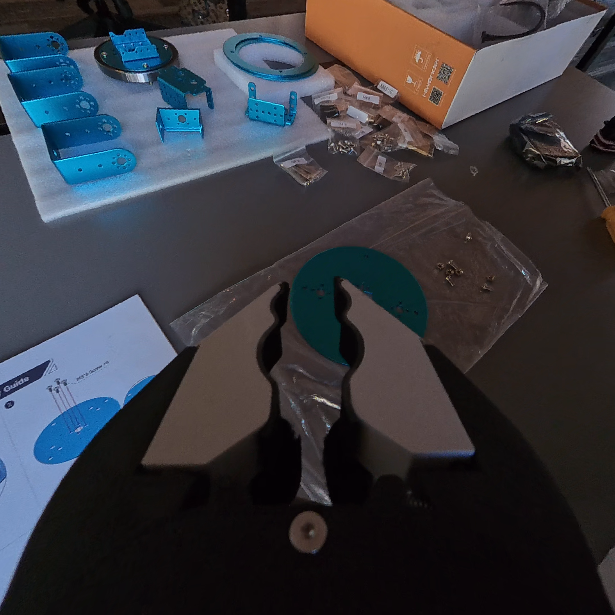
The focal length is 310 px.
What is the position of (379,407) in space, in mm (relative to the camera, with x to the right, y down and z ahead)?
(17, 24, 74)

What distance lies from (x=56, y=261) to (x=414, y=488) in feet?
1.04

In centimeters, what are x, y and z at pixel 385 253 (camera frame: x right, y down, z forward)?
(7.6, -5.2, 30.2)

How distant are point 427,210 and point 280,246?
0.543 ft

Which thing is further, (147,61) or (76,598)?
(147,61)

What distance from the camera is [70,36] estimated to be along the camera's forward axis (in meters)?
1.62

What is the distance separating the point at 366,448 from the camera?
0.07 meters

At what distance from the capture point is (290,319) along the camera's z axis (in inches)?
10.23

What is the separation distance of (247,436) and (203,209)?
285mm

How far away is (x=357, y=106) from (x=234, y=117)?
0.15 metres

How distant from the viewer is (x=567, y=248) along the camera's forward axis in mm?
325

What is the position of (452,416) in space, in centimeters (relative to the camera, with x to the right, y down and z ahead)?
(3.4, 2.5, 7.2)

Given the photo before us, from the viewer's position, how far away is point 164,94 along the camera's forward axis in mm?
367

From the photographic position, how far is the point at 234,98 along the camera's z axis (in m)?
0.40

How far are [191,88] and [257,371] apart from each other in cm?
39.3

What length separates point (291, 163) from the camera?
1.140ft

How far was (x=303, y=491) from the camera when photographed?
0.654 feet

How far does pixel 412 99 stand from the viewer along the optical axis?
0.41 m

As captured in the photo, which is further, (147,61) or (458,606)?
(147,61)
